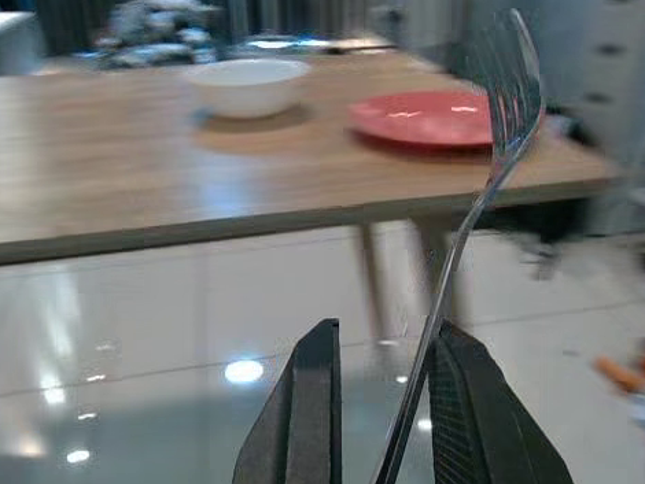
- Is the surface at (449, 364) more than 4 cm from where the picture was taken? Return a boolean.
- True
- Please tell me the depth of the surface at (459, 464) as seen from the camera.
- From where the picture was taken, the surface at (459, 464) is about 7.6 cm away.
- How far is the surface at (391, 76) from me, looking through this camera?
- In camera coordinates, the surface at (391, 76) has a depth of 80.7 cm.
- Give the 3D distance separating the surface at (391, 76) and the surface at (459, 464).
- Taking depth into account, the surface at (391, 76) and the surface at (459, 464) are 78.3 cm apart.
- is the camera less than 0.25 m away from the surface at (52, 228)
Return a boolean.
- False
